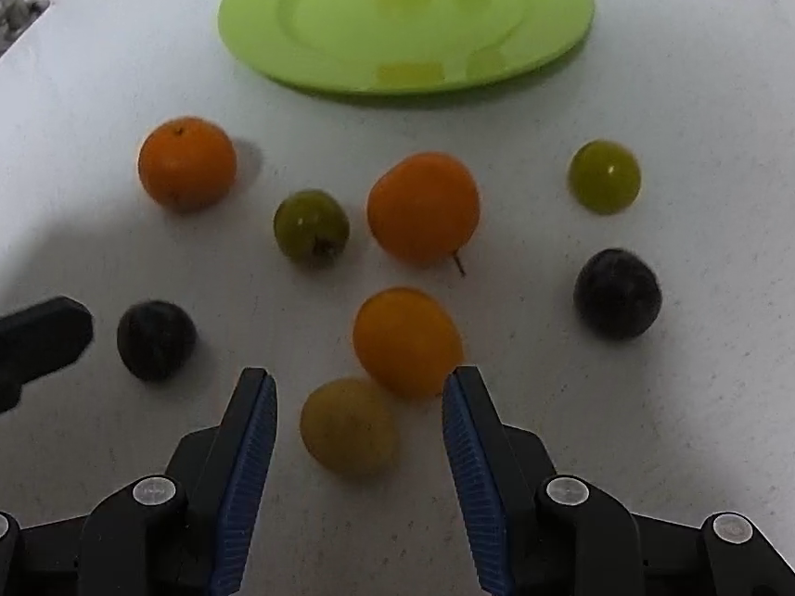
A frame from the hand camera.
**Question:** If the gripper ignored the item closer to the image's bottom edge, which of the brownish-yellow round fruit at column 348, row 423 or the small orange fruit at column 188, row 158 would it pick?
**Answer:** the small orange fruit

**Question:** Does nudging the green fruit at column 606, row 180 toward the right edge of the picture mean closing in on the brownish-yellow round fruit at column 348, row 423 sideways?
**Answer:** no

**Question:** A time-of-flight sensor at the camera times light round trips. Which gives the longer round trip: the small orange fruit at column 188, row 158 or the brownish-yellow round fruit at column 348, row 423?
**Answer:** the small orange fruit

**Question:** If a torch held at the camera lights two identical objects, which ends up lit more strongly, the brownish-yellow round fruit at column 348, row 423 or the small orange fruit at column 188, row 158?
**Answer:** the brownish-yellow round fruit

